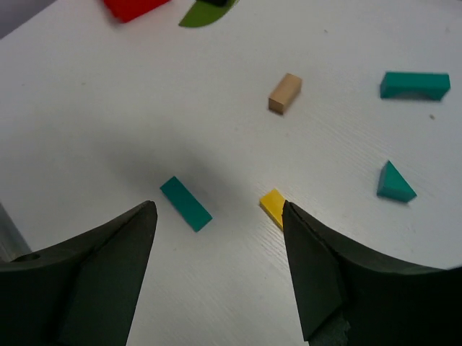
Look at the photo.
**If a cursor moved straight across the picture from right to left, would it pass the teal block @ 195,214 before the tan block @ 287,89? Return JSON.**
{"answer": "no"}

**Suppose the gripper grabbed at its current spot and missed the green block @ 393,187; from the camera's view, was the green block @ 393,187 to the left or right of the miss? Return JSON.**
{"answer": "right"}

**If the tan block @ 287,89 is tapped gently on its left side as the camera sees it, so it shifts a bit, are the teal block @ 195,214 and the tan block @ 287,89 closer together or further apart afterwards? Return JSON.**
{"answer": "further apart"}

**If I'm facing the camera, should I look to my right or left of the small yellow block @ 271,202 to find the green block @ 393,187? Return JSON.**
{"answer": "left"}

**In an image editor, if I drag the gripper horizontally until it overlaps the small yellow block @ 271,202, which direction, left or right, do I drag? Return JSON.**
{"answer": "right"}

